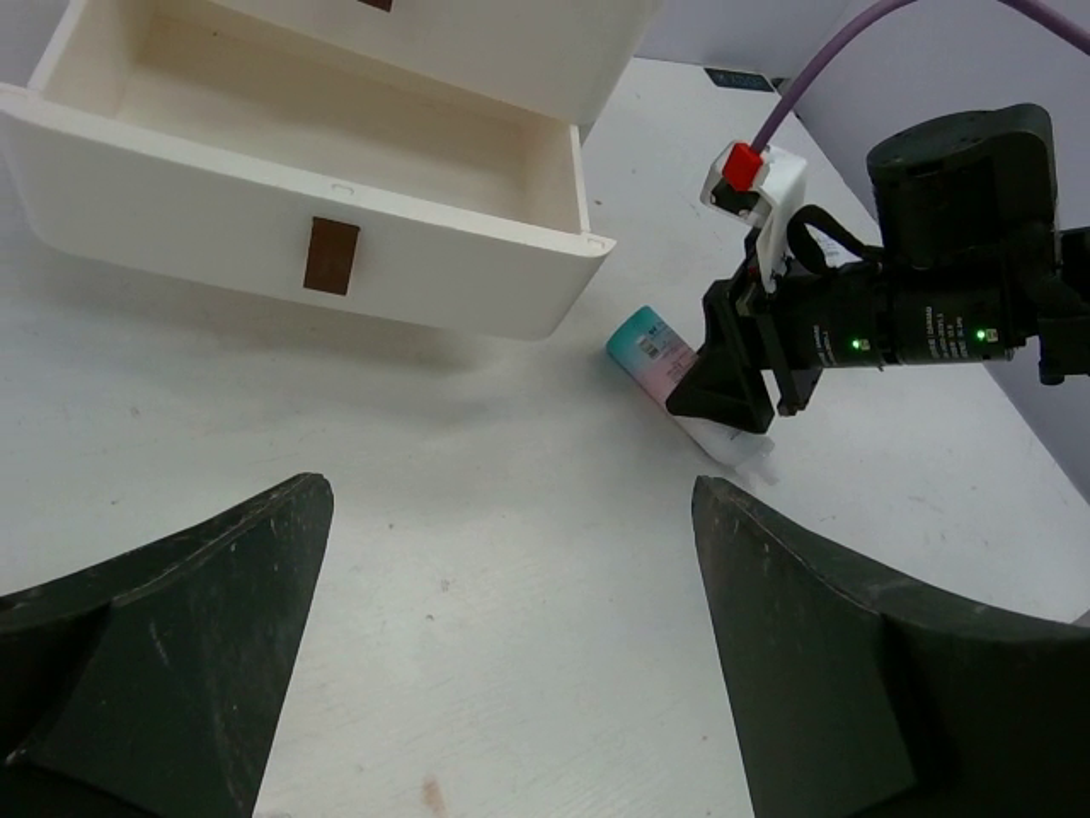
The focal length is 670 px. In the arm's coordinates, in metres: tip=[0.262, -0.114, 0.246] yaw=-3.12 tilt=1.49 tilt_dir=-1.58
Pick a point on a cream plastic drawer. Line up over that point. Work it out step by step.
Cream plastic drawer: pixel (452, 171)
Where the gripper would land: (345, 696)
Gap right in the image ≈ 0.002 m
Gap up in the image ≈ 0.283 m
Image right, in the arm's axes = (cos(yaw), sin(yaw)) = (cos(-3.12), sin(-3.12)) = (-1.000, -0.022)
Image up, in the arm's axes = (-sin(yaw), cos(yaw)) = (0.022, -1.000)
Move = gap right × image right + gap up × image up = 0.002 × (-1.000, -0.022) + 0.283 × (0.022, -1.000) = (0.004, -0.283) m
Goal = tip + move = (0.262, -0.114) + (0.004, -0.283) = (0.266, -0.397) m
Distance to move = √(0.004² + (-0.283)²) = 0.283 m
Lined up to begin with (within 0.02 m)? 0.283 ≥ 0.02, so no
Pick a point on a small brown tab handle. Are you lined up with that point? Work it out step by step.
Small brown tab handle: pixel (334, 239)
Where the gripper would land: (345, 696)
Gap right in the image ≈ -0.053 m
Gap up in the image ≈ 0.160 m
Image right, in the arm's axes = (cos(yaw), sin(yaw)) = (cos(-3.12), sin(-3.12)) = (-1.000, -0.022)
Image up, in the arm's axes = (-sin(yaw), cos(yaw)) = (0.022, -1.000)
Move = gap right × image right + gap up × image up = -0.053 × (-1.000, -0.022) + 0.160 × (0.022, -1.000) = (0.057, -0.159) m
Goal = tip + move = (0.262, -0.114) + (0.057, -0.159) = (0.319, -0.273) m
Distance to move = √(0.057² + (-0.159)²) = 0.169 m
Lined up (within 0.02 m)? 0.169 ≥ 0.02, so no
